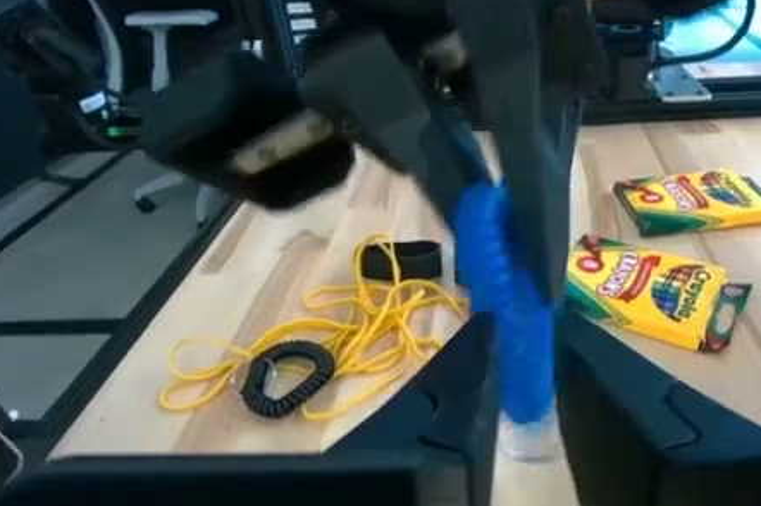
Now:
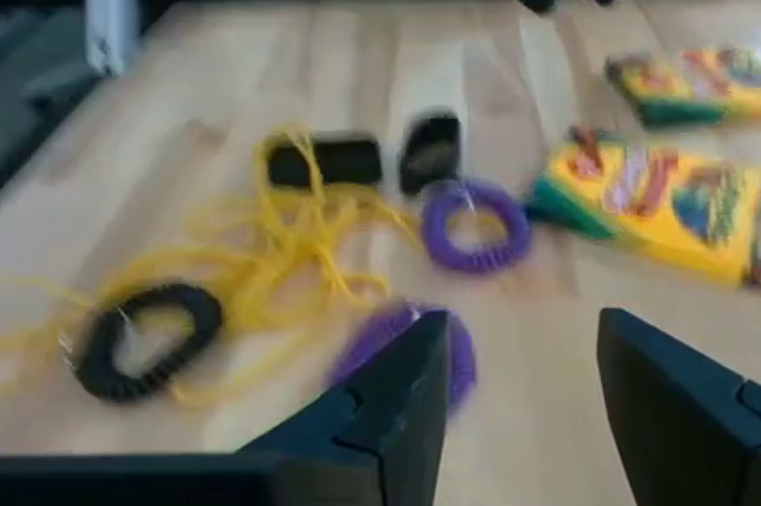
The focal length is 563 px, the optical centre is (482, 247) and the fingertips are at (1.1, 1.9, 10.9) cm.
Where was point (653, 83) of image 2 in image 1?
[648, 200]
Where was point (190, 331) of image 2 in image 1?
[314, 373]
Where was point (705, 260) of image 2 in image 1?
[672, 332]
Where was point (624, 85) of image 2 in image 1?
[627, 201]
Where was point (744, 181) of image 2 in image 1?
[709, 274]
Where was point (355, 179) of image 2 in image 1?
[423, 275]
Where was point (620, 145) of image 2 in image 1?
[618, 248]
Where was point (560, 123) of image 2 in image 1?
[577, 231]
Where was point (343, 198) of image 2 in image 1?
[414, 287]
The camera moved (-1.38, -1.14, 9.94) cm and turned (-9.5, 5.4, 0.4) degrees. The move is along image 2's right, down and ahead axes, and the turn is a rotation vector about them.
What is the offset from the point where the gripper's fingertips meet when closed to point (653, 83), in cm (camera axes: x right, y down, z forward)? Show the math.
Same point in image 1: (648, 200)
Lens distortion: small
Corrected for the turn = (648, 200) rotated by (9.5, -5.4, -0.4) degrees = (595, 105)
Shift in x = 595 - 653 = -58 px
Pixels from centre = 595 - 482 = 113 px
Depth = (focal length * move right - pixels from centre * move ahead) / shift = (563 * (-1.38) - 113 * 9.94) / (-58) = (-776.94 - 1123.22) / (-58) = -1900.16 / (-58) = 32.8 cm
Right of the camera = (x - centre x) * depth / focal length = (653 - 482) * 32.8 / 563 = 10.0 cm
Down from the camera = (y - centre y) * depth / focal length = (83 - 247) * 32.8 / 563 = -9.6 cm
From the fingertips = (right, down, depth) - fingertips = (10.0, -9.6, 32.8) - (1.1, 1.9, 10.9) = (8.9, -11.5, 21.9) cm
Between the fingers? no
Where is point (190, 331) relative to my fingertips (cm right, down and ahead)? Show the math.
Same point in image 1: (314, 373)
Lens distortion: small
Corrected for the turn = (314, 373) rotated by (9.5, -5.4, -0.4) degrees = (260, 281)
Shift in x = 260 - 190 = 70 px
Pixels from centre = 260 - 482 = -222 px
Depth = (focal length * move right - pixels from centre * move ahead) / shift = (563 * (-1.38) - (-222) * 9.94) / 70 = (-776.94 - (-2206.68)) / 70 = 1429.74 / 70 = 20.4 cm
Right of the camera = (x - centre x) * depth / focal length = (190 - 482) * 20.4 / 563 = -10.6 cm
Down from the camera = (y - centre y) * depth / focal length = (331 - 247) * 20.4 / 563 = 3.0 cm
From the fingertips = (right, down, depth) - fingertips = (-10.6, 3.0, 20.4) - (1.1, 1.9, 10.9) = (-11.7, 1.1, 9.5) cm
Between the fingers? no
